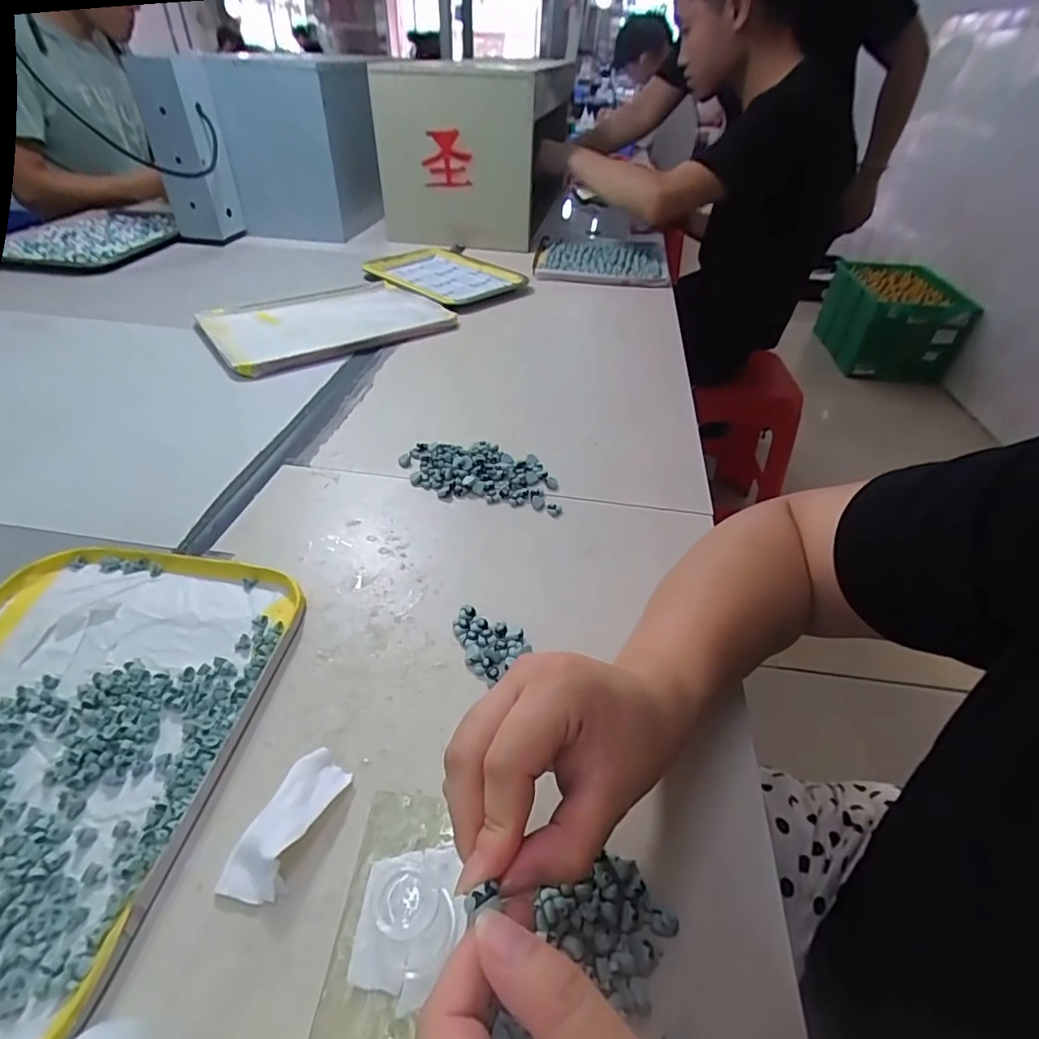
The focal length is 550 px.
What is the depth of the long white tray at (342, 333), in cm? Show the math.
Endpoints: (215, 353), (455, 313)
Actual size ~ 34.1 cm
Size in pixels = sqrt((455 - 215)**2 + (353 - 313)**2) = 243 px
Depth = focal length * actual size / size in pixels = 550 * 34.1 / 243 = 77.2 cm
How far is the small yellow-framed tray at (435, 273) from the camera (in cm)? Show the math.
Endpoints: (363, 265), (528, 282)
Actual size ~ 28.1 cm
Size in pixels = sqrt((528 - 363)**2 + (282 - 265)**2) = 166 px
Depth = focal length * actual size / size in pixels = 550 * 28.1 / 166 = 93.1 cm
